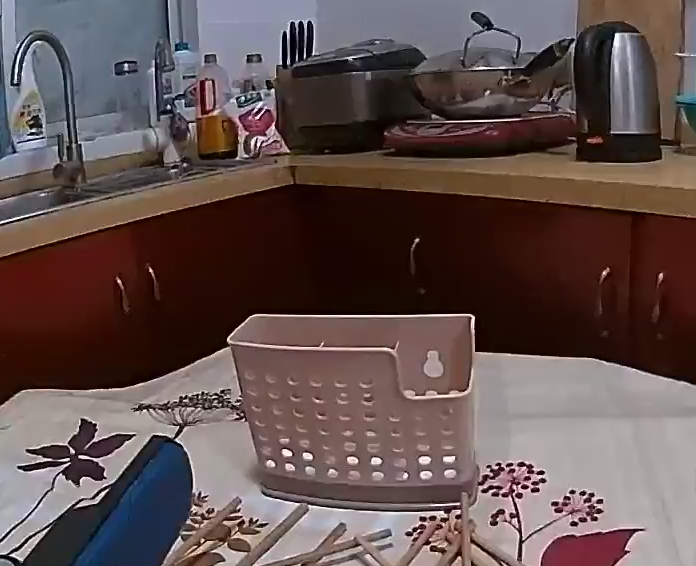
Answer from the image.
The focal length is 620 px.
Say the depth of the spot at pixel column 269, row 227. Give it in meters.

1.243 m.

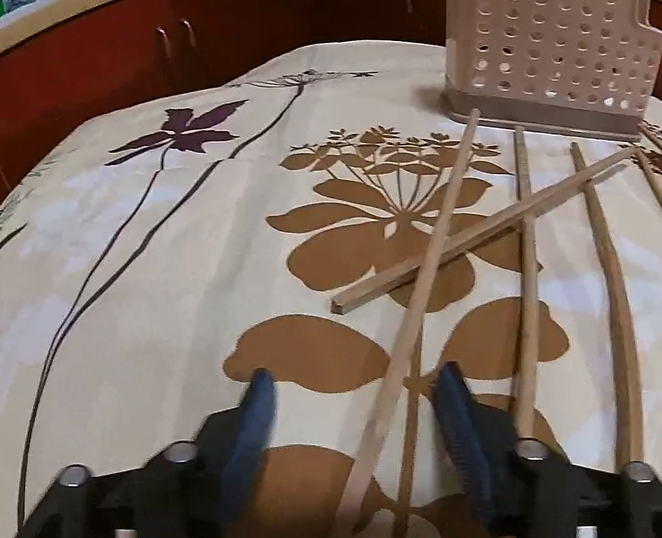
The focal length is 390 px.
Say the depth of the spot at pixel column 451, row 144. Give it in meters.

0.238 m.

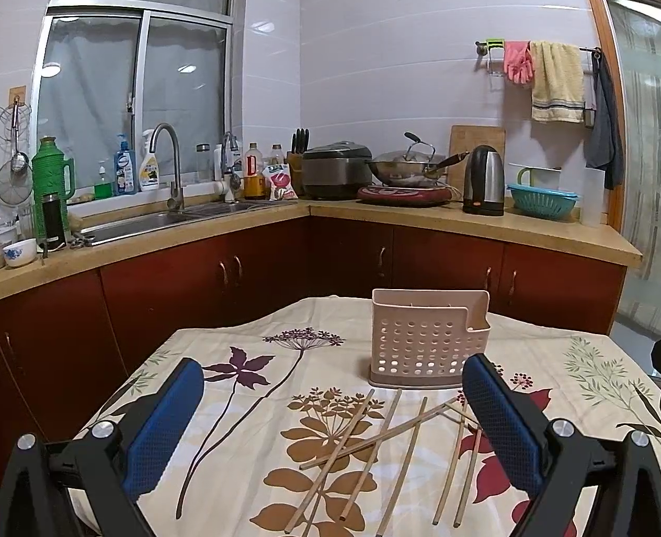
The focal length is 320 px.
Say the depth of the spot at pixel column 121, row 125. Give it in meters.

1.165 m.

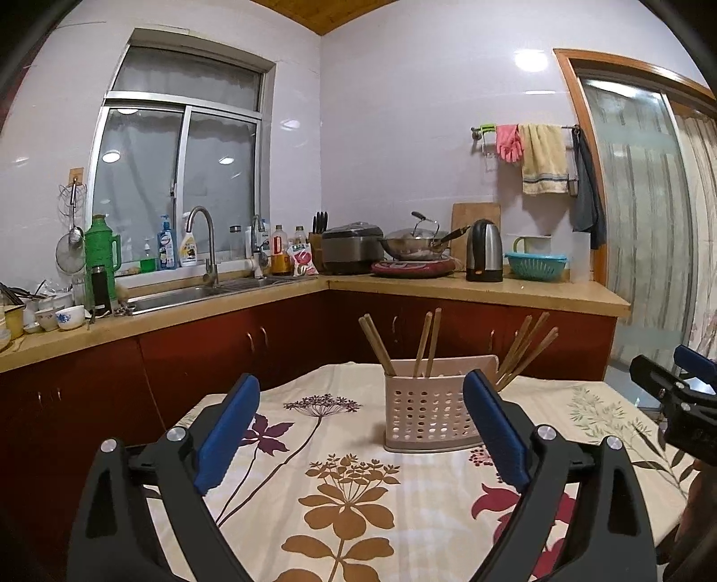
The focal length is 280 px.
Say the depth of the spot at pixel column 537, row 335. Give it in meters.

0.703 m.

